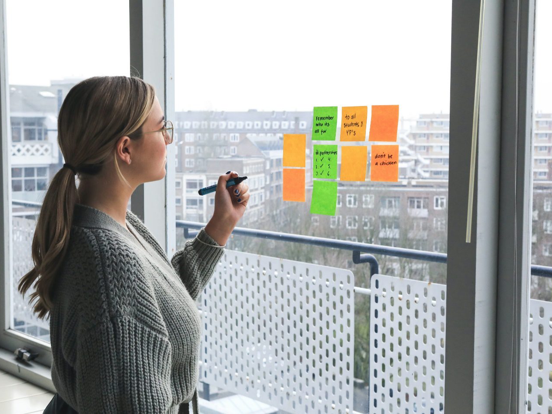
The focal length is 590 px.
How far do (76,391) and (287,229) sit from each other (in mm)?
884

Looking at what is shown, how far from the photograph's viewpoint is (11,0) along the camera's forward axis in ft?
8.52

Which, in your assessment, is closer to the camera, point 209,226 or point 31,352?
point 209,226

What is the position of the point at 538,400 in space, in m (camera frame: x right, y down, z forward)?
(0.55, 0.41, 1.25)

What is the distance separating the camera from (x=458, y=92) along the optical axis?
1197mm

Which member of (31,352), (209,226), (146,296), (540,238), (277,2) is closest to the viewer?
(146,296)

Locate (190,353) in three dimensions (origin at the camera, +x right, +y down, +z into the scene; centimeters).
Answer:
(-17, 28, 115)

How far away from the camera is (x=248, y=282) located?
2.01 metres

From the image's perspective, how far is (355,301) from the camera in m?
1.68

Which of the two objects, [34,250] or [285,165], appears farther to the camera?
[285,165]

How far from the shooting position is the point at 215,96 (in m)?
2.01

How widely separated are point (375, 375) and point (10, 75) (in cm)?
204

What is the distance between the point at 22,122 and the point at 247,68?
4.10 ft

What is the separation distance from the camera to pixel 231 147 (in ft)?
6.45

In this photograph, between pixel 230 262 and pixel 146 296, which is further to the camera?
pixel 230 262

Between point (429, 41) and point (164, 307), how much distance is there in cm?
89

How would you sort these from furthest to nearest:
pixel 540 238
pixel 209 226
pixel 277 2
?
1. pixel 277 2
2. pixel 209 226
3. pixel 540 238

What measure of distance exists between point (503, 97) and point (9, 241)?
224 centimetres

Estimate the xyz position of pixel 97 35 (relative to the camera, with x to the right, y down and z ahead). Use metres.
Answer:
(-0.69, -0.66, 2.28)

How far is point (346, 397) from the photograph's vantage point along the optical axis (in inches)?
67.8

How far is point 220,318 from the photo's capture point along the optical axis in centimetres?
216

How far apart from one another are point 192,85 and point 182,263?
821 mm

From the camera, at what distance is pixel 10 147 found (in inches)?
104
